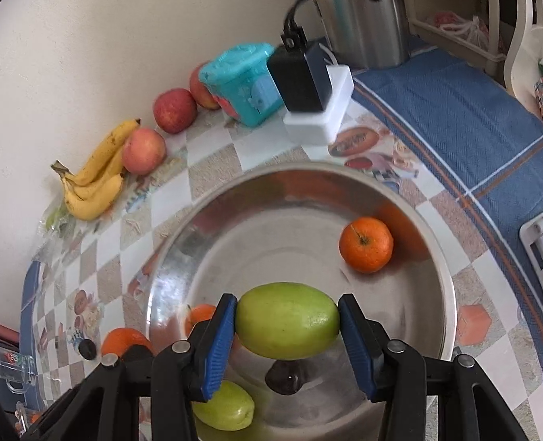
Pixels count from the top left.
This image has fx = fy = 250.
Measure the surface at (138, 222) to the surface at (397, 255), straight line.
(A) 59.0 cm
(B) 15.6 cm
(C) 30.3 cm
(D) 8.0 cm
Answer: (C)
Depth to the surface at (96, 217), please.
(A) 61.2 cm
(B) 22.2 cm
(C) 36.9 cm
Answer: (C)
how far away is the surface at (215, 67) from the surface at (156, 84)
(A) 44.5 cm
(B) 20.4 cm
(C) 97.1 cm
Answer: (B)
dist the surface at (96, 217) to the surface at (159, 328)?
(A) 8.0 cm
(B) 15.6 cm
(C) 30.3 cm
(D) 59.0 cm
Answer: (C)
